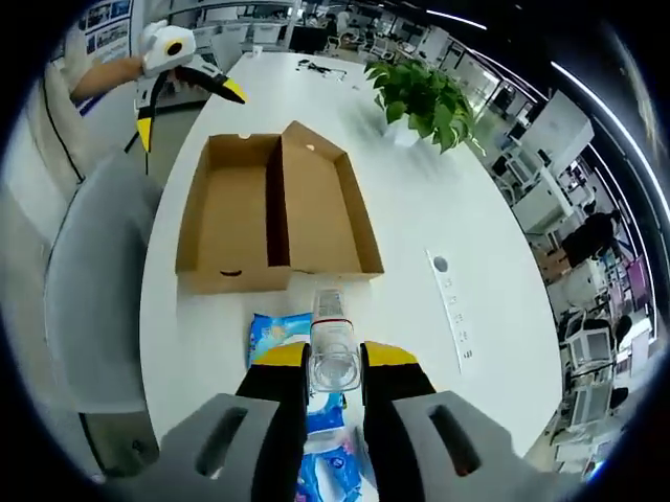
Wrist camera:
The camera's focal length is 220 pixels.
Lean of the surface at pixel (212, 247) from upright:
90°
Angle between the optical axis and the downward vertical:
32°
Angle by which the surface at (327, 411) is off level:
0°
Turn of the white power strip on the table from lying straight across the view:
78°
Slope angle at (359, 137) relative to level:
0°
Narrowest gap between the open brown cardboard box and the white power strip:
5.9 inches
